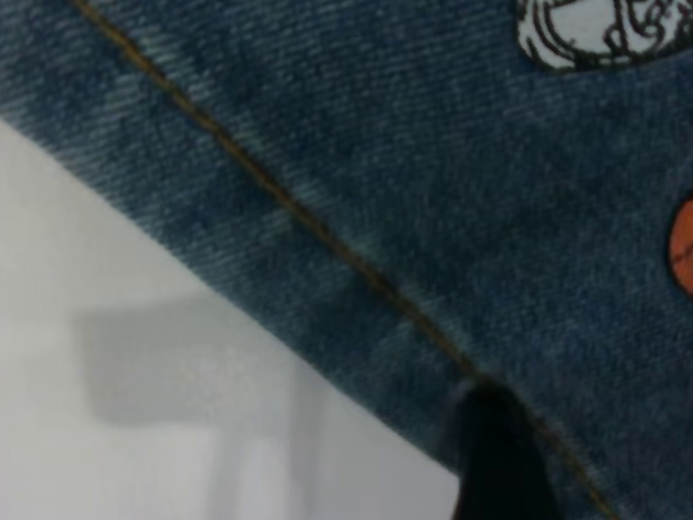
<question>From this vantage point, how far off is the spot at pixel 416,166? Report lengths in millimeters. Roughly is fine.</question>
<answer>112 millimeters</answer>
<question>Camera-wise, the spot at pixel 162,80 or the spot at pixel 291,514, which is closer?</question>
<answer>The spot at pixel 162,80</answer>
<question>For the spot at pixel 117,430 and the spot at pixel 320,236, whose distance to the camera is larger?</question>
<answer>The spot at pixel 117,430</answer>
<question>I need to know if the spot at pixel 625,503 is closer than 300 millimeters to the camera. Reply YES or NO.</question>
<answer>YES</answer>
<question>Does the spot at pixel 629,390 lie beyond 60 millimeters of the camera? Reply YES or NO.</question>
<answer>YES</answer>
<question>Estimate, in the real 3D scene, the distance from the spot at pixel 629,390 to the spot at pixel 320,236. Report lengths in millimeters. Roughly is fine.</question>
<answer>53 millimeters</answer>
